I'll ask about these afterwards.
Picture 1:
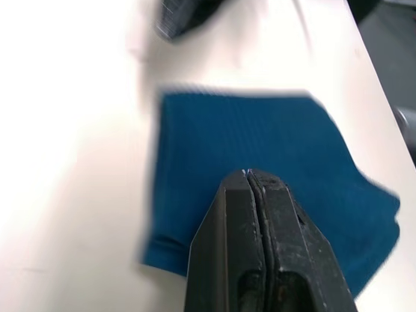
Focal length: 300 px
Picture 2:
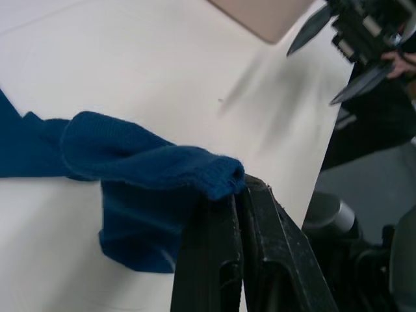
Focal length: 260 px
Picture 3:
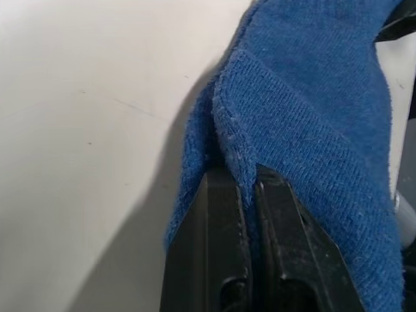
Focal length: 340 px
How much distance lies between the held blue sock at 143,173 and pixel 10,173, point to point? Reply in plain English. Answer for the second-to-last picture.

They're about 0.18 m apart.

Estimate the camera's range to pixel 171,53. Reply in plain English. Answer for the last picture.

Somewhere near 0.13 m.

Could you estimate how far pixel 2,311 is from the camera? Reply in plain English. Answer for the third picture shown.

I'd say 0.08 m.

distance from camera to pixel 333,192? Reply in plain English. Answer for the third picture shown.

Looks like 0.09 m.

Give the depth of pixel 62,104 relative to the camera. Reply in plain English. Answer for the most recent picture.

About 0.10 m from the camera.

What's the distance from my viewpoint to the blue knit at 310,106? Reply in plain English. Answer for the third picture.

Somewhere near 0.11 m.

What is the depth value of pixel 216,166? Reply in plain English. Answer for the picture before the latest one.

Close to 0.07 m.

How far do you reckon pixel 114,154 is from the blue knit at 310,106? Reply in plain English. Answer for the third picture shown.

About 0.07 m, straight-line.

